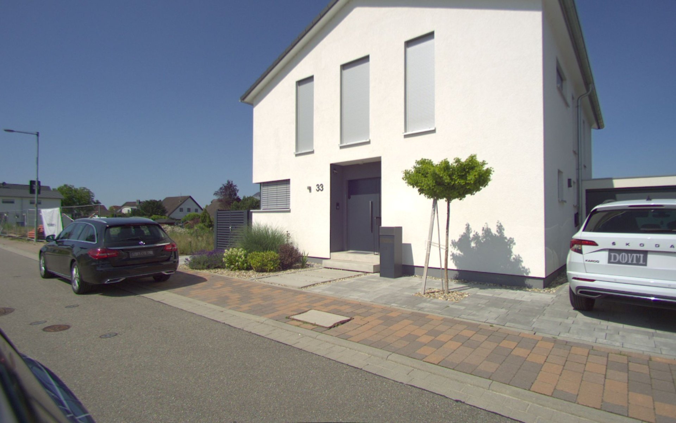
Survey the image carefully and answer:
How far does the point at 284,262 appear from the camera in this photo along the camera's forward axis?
31.3 ft

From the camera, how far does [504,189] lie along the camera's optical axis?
23.3ft

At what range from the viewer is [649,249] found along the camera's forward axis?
421cm

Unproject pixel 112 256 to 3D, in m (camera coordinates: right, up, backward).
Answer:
(-4.06, -0.83, -6.48)

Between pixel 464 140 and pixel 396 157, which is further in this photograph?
pixel 396 157

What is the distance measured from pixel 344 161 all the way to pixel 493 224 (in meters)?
4.38

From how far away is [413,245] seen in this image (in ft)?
27.5

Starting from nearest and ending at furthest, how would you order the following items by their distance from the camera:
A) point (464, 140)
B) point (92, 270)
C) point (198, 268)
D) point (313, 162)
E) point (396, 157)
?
point (92, 270)
point (464, 140)
point (396, 157)
point (198, 268)
point (313, 162)

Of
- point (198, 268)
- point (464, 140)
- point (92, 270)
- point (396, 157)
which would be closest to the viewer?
point (92, 270)

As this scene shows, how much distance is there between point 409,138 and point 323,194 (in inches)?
119

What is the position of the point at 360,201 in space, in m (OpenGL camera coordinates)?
(0.81, 0.24, -10.26)

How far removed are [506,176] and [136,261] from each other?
24.5 ft

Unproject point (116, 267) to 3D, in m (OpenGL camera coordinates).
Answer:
(-4.01, -1.02, -6.50)

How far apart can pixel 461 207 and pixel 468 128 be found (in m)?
1.67

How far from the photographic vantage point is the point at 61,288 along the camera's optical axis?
7407 millimetres

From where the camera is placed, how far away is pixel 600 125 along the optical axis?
1601 cm

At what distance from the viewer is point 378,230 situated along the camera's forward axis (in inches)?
383

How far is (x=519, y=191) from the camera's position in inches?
273

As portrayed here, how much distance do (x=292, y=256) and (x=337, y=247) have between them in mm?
1393

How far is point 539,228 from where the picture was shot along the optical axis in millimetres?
6713

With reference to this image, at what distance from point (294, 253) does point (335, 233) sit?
4.43ft

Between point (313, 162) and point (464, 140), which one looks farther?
point (313, 162)

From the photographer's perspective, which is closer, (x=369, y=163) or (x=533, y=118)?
(x=533, y=118)
